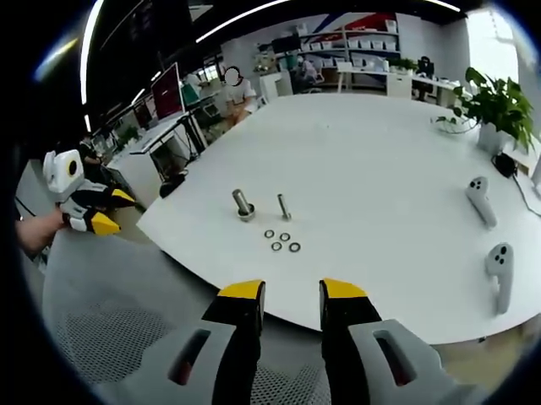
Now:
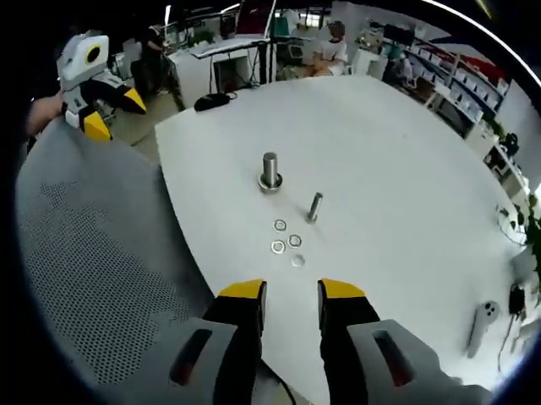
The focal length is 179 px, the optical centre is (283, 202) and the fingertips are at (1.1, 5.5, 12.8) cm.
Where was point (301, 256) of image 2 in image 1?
[296, 242]
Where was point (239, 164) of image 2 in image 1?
[216, 211]
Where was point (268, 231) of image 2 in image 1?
[263, 242]
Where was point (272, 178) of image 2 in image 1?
[246, 207]
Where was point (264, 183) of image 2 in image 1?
[241, 214]
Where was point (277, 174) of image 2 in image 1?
[248, 203]
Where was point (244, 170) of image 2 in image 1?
[223, 213]
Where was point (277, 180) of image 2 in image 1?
[250, 207]
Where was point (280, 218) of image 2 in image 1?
[266, 229]
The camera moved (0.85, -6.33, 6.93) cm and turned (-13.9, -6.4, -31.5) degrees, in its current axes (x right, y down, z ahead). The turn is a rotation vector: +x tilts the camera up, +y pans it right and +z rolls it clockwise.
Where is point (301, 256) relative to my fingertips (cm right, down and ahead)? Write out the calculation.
In image 1: (296, 242)
Lens distortion: small
Corrected for the turn = (296, 242) rotated by (13.9, 6.4, 31.5) degrees = (304, 206)
Shift in y = 206 - 256 = -50 px
Pixels from centre = 206 - 202 = 4 px
Depth = (focal length * move down - pixels from centre * move ahead) / shift = (179 * (-6.33) - 4 * 6.93) / (-50) = (-1133.07 - 27.72) / (-50) = -1160.79 / (-50) = 23.2 cm
Right of the camera ~ 2.5 cm
Down from the camera ~ 7.2 cm
From the fingertips = (right, down, depth) - fingertips = (2.5, 7.2, 23.2) - (1.1, 5.5, 12.8) = (1.4, 1.7, 10.4) cm
Would the fingertips close on that exact spot? no
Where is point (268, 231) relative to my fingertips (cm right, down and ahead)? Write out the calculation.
In image 1: (263, 242)
Lens distortion: small
Corrected for the turn = (263, 242) rotated by (13.9, 6.4, 31.5) degrees = (276, 189)
Shift in y = 189 - 231 = -42 px
Pixels from centre = 189 - 202 = -13 px
Depth = (focal length * move down - pixels from centre * move ahead) / shift = (179 * (-6.33) - (-13) * 6.93) / (-42) = (-1133.07 - (-90.09)) / (-42) = -1042.98 / (-42) = 24.8 cm
Right of the camera = (x - centre x) * depth / focal length = (268 - 283) * 24.8 / 179 = -2.1 cm
Down from the camera = (y - centre y) * depth / focal length = (231 - 202) * 24.8 / 179 = 4.0 cm
From the fingertips = (right, down, depth) - fingertips = (-2.1, 4.0, 24.8) - (1.1, 5.5, 12.8) = (-3.2, -1.5, 12.0) cm
Would the fingertips close on that exact spot? no
